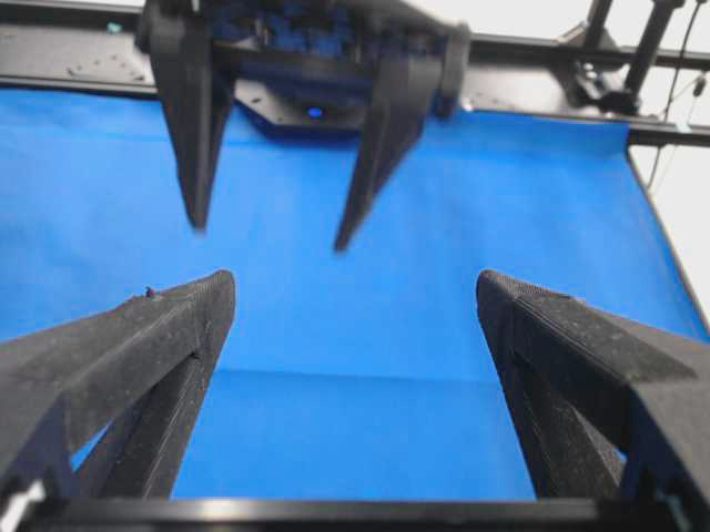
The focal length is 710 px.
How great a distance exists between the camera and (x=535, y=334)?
12.5cm

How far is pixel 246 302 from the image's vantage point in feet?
1.761

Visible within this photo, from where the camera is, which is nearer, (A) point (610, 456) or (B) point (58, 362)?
(B) point (58, 362)

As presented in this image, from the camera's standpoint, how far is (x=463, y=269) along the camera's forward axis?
57.8 centimetres

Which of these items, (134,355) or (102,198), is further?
(102,198)

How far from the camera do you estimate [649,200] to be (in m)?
0.657

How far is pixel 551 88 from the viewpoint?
2.598 ft

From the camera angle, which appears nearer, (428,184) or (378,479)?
(378,479)

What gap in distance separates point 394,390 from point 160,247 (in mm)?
222

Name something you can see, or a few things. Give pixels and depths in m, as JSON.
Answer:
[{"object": "black rail", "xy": [555, 50], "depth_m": 0.831}]

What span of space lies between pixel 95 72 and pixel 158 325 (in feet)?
2.275

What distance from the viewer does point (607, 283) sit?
0.579m

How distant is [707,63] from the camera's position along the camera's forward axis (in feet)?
2.760

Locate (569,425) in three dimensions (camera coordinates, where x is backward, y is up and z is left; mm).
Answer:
(-130, -30, -42)

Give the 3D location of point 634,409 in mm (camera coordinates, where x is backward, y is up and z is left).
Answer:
(-89, -19, -37)

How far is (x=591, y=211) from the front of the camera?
0.642m

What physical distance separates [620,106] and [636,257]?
247 mm

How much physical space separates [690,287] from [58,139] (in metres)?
0.572
